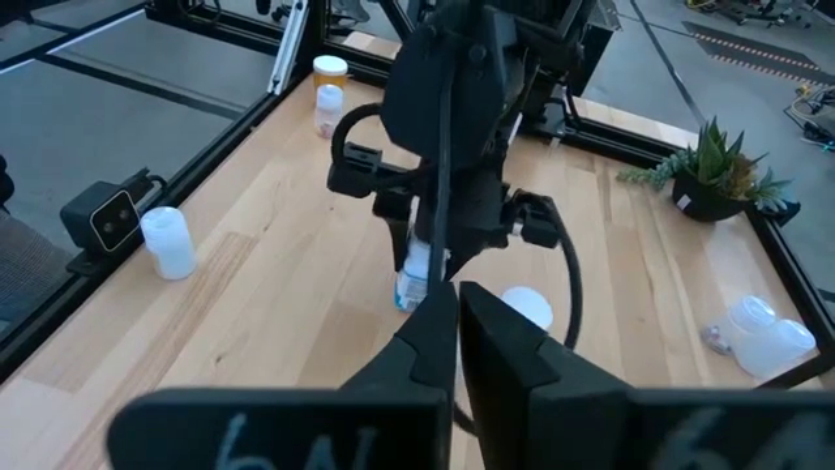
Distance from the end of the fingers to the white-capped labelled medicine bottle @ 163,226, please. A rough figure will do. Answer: ~319 mm
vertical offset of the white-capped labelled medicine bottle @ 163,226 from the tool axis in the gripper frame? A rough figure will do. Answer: down: 60 mm
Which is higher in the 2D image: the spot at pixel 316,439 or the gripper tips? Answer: the gripper tips
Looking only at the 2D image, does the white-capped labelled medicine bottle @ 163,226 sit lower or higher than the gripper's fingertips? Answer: higher
